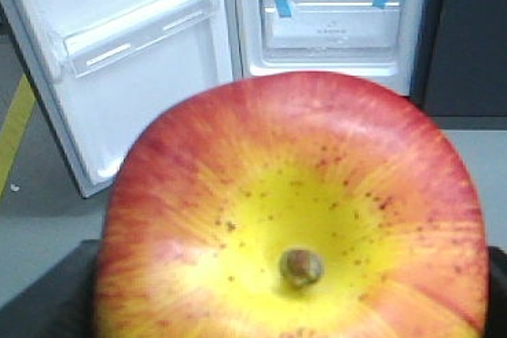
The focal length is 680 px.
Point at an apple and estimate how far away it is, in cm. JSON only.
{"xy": [290, 301], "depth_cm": 10.0}
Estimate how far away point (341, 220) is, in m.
0.110
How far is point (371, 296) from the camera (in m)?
0.096
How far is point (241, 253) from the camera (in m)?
0.104
